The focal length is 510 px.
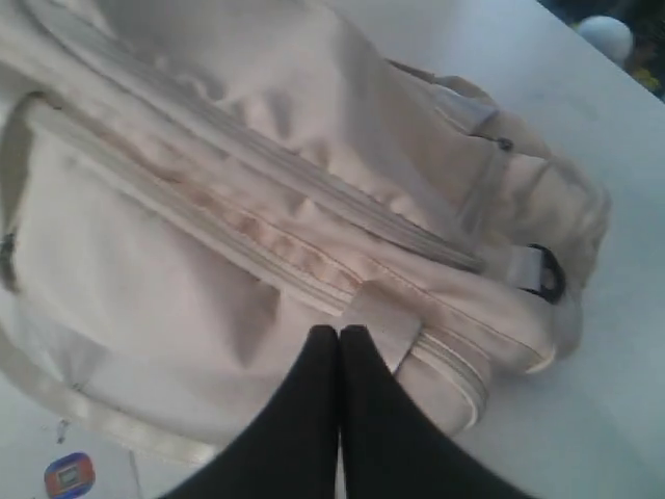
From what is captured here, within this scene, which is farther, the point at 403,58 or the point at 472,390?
the point at 403,58

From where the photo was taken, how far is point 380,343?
247 mm

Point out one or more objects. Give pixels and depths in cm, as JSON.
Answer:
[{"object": "shiny strap", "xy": [391, 322], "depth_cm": 25.1}]

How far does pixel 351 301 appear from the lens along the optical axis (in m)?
0.252

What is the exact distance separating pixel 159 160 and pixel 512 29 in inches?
29.18

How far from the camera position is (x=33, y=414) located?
12.79 inches

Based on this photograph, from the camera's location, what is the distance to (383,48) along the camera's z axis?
0.718 meters

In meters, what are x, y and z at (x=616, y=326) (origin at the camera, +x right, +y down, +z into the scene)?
(0.255, 0.090, 0.462)

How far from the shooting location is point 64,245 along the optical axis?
27.8 cm

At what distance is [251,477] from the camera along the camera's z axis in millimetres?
63

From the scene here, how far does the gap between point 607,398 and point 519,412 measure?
0.080m

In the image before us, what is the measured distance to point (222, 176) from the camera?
249 mm

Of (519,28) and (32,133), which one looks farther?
(519,28)

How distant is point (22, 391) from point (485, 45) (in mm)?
727

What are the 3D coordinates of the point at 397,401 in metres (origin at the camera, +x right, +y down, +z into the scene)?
(0.011, 0.028, 0.084)

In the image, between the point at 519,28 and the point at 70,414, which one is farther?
the point at 519,28

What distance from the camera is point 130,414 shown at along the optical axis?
0.334 m

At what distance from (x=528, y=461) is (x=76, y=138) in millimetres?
359
